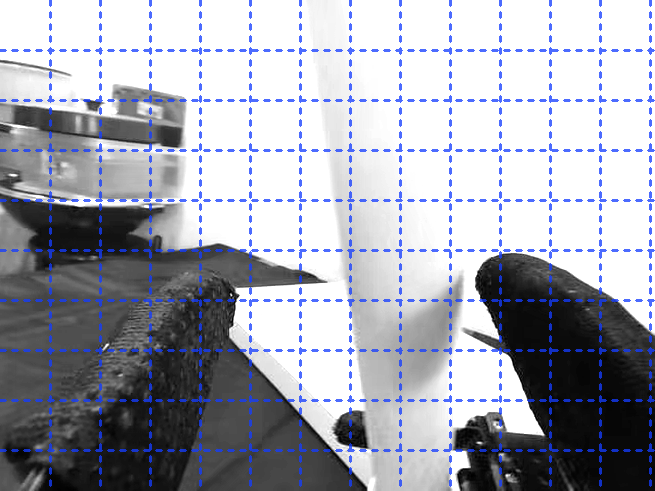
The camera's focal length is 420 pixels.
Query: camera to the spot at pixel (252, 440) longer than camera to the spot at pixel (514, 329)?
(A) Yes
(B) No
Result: A
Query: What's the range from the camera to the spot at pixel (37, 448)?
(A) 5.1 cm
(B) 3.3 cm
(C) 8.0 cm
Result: A
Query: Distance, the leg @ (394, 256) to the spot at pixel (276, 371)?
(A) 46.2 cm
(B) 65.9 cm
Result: A
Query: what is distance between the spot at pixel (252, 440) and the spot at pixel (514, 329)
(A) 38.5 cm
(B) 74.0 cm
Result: A
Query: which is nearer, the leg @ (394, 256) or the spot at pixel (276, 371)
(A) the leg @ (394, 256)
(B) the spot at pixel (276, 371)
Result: A
